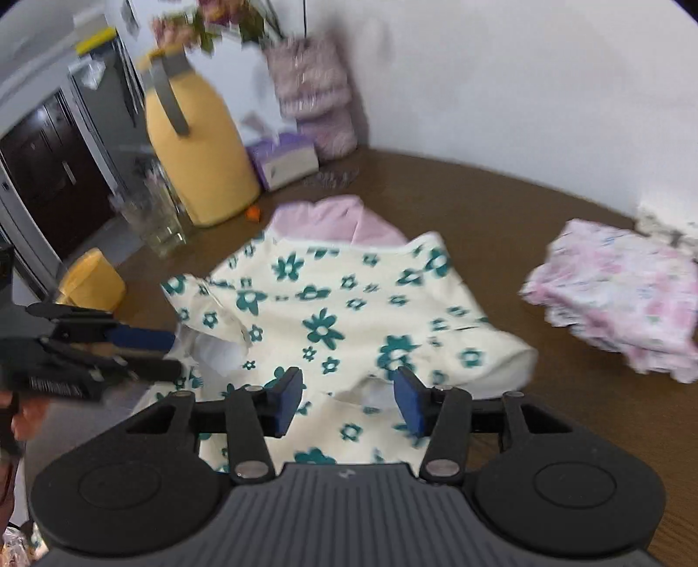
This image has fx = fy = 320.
### For my depth test, please say which of the spot at 345,150 and the spot at 111,167 is the farther object.
Measured from the camera, the farther of the spot at 345,150 and the spot at 111,167 is the spot at 111,167.

### For my depth test, please say which of the spot at 518,51 and the spot at 132,377 is the farther object.
Measured from the camera, the farther of the spot at 518,51 and the spot at 132,377 is the spot at 518,51.

### For my depth test, please say which of the spot at 225,484 and the spot at 569,96 is the farther object.
Measured from the camera, the farther of the spot at 225,484 and the spot at 569,96 is the spot at 569,96.

### What depth does the camera see the spot at 335,28 at?
The z-distance from the camera to the spot at 335,28 is 43.7 centimetres.

